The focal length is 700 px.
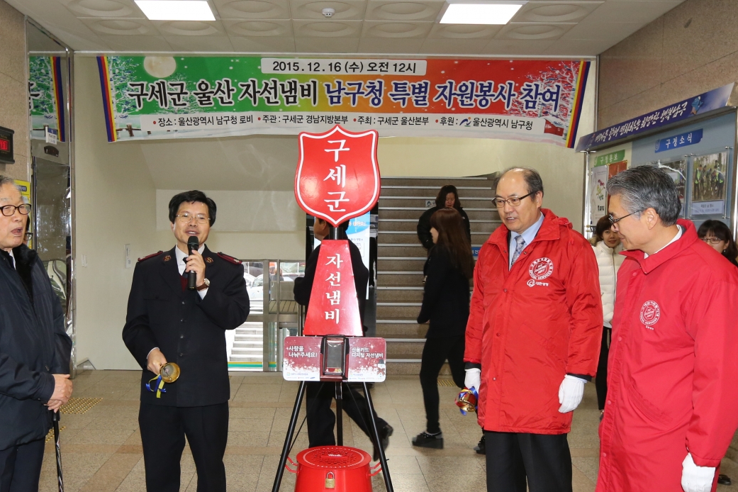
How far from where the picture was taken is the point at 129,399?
19.3ft

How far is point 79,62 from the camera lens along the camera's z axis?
6.94 m

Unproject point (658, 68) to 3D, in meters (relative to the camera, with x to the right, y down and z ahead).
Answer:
(2.30, -1.40, 5.80)

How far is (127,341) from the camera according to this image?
292 centimetres

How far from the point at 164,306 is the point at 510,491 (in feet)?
5.45

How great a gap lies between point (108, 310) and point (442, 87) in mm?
4381

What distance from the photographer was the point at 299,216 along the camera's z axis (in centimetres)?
890

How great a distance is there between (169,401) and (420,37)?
4468mm

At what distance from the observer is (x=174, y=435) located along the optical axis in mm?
2923

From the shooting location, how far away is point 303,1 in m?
5.40

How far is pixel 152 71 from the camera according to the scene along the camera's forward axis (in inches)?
262

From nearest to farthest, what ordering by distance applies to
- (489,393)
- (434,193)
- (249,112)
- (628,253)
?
(628,253) < (489,393) < (249,112) < (434,193)

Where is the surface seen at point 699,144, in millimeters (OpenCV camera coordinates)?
(2306, -703, 5089)

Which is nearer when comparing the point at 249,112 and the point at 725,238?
the point at 725,238

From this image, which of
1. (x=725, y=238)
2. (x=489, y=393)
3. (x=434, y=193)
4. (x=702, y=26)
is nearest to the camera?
(x=489, y=393)

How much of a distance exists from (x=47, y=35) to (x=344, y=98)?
8.97 feet

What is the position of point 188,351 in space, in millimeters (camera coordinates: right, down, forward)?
(-765, 448, 2874)

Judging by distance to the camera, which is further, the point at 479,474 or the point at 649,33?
the point at 649,33

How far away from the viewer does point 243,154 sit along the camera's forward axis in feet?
27.7

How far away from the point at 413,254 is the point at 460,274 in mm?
4118

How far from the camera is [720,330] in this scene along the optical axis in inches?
79.5

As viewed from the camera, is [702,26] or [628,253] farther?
[702,26]

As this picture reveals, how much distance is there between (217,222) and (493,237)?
21.1 ft
